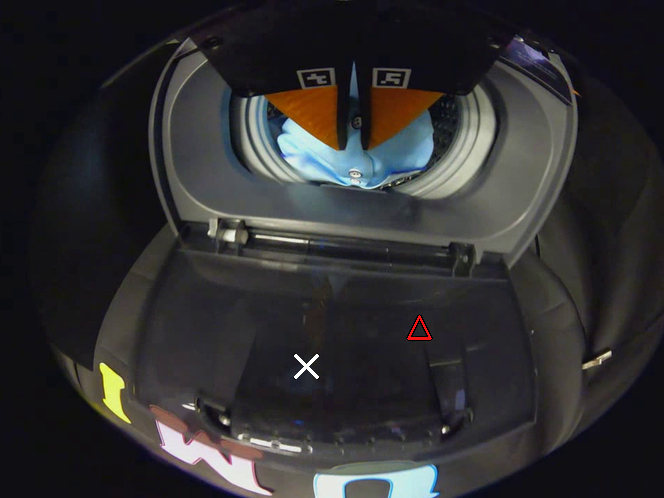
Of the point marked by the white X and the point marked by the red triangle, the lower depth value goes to the point marked by the white X.
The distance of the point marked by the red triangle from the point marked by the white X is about 0.094 m.
